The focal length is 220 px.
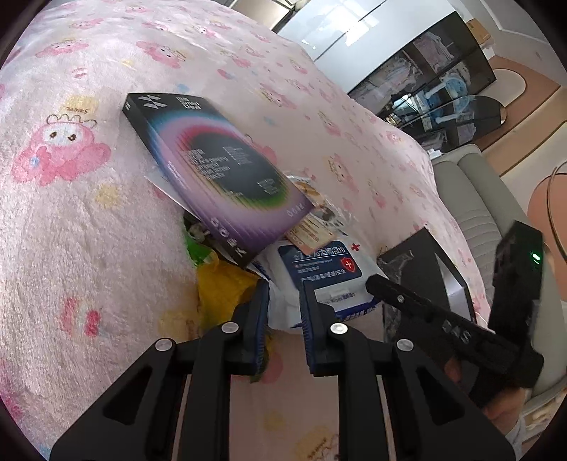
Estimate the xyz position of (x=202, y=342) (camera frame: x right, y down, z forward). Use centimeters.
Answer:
(-2.9, 4.0, 6.8)

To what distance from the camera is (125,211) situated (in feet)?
0.364

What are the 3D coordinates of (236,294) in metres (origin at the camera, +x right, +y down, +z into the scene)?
(-0.028, 0.039, 0.129)

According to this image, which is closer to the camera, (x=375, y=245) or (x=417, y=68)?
(x=375, y=245)

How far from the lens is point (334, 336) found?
73mm

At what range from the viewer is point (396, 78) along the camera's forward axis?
133.8 centimetres

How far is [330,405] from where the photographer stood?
0.140 m

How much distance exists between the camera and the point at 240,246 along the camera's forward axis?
12.9 cm

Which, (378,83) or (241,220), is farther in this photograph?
(378,83)

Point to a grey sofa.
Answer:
(489, 199)

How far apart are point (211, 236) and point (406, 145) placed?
1152 mm

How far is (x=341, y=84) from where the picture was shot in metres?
1.483

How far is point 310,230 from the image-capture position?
198 millimetres

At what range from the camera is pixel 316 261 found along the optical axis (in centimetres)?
17.6

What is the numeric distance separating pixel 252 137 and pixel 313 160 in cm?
11.6

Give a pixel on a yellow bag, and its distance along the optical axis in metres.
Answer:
[223, 287], 0.129 metres

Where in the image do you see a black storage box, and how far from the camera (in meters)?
(425, 262), 0.267 meters

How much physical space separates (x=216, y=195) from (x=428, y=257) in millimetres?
297

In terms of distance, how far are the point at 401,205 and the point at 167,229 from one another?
0.637m
